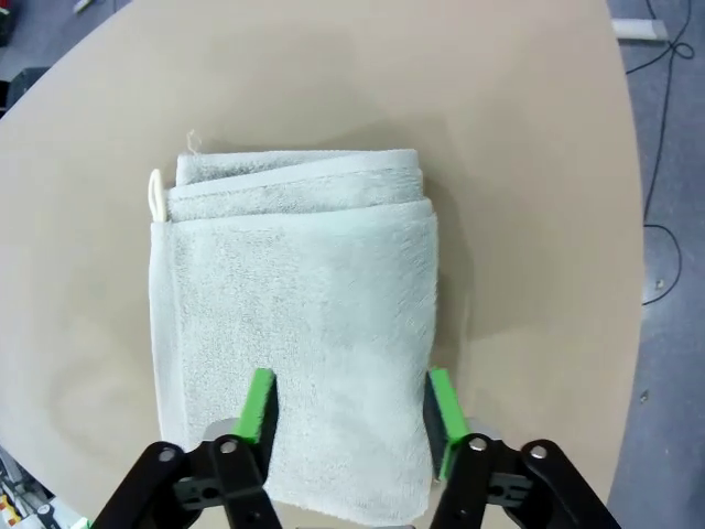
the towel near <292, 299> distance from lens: 18 centimetres
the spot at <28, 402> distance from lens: 42 centimetres
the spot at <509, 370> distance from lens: 18 centimetres
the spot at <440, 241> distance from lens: 18 centimetres
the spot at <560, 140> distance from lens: 15 centimetres
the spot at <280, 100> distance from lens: 20 centimetres
